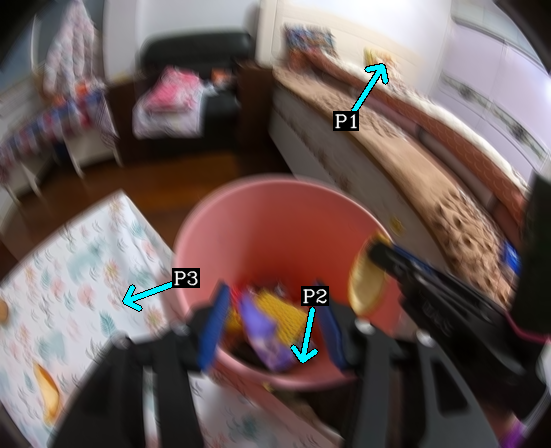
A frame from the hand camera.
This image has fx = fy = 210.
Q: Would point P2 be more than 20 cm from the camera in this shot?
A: yes
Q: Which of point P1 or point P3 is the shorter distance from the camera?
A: point P3
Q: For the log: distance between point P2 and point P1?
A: 212.9 cm
